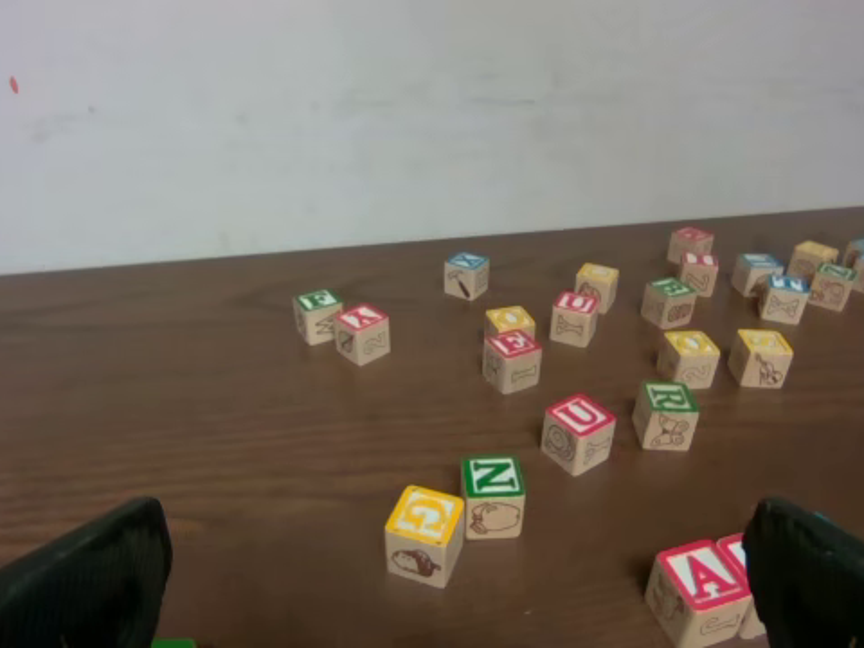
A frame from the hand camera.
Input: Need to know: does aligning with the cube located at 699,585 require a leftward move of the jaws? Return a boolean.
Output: False
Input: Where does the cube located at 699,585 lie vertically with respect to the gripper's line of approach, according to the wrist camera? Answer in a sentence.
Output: Shift 5.2 inches down to line up.
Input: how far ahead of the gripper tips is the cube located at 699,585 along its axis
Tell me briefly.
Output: Something like 3.9 inches.
